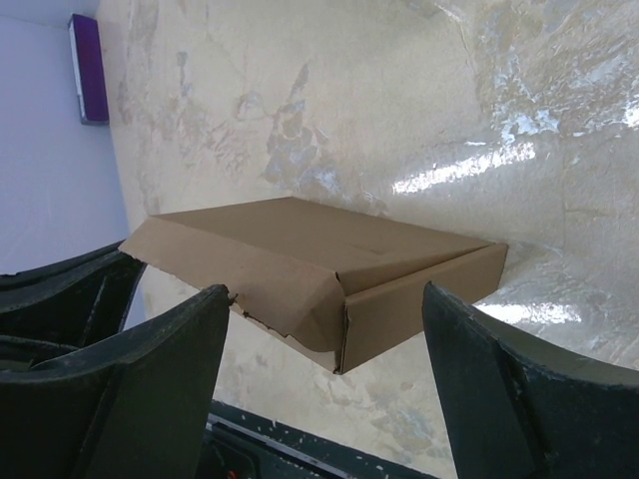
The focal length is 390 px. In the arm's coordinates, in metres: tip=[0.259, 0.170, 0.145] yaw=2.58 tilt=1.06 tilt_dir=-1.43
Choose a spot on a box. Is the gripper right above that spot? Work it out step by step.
Box: pixel (329, 278)
Where the gripper would land: (323, 292)
Error right in the picture ~ 0.005 m
Error up in the picture ~ 0.007 m
Picture right, in the arm's axes = (cos(yaw), sin(yaw)) = (cos(2.58), sin(2.58)) = (-0.846, 0.533)
Picture up, in the arm's axes = (-sin(yaw), cos(yaw)) = (-0.533, -0.846)
Move = error right * picture right + error up * picture up = 0.005 * (-0.846, 0.533) + 0.007 * (-0.533, -0.846) = (-0.008, -0.003) m
Target = tip + move = (0.259, 0.170) + (-0.008, -0.003) = (0.251, 0.167) m
Length of the move = sqrt((-0.008)**2 + (-0.003)**2) = 0.009 m
Lined up (within 0.02 m)? 0.009 < 0.02, so yes
